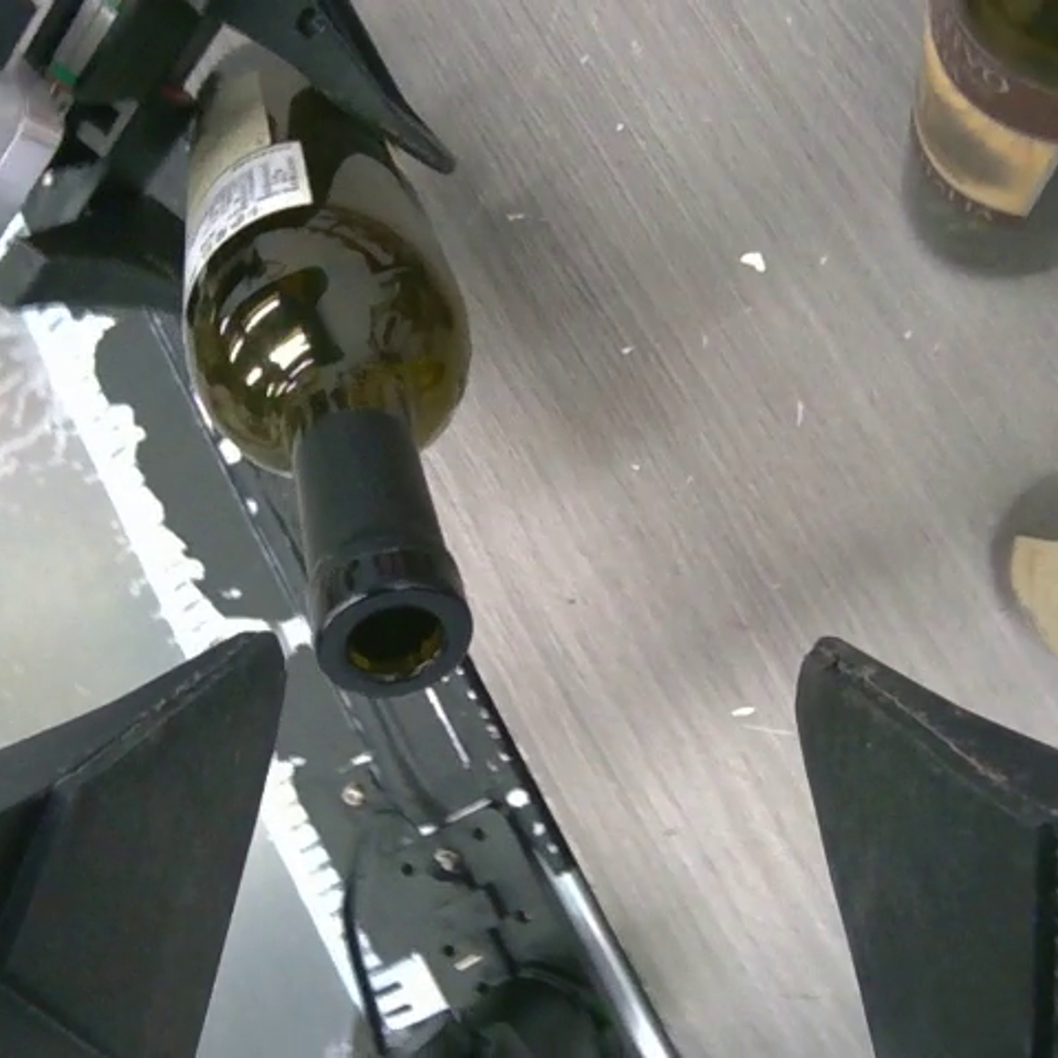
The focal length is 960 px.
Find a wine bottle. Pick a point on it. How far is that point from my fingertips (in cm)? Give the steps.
Where the fingertips would meet: pixel (531, 656), depth ≈ 14.9 cm
Wine bottle: pixel (325, 307), depth ≈ 22.6 cm
Forward = object depth − fingertip depth = 22.6 − 14.9 = 7.7 cm
Right of the fingertips ≈ -5.0 cm
Down from the fingertips ≈ -7.3 cm
Straight-line distance = √(forward² + right² + down²) = √(7.7² + (-5.0)² + (-7.3)²) = 11.7 cm
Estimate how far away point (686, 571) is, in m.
0.400
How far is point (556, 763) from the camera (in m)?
0.419
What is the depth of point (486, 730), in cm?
42.7
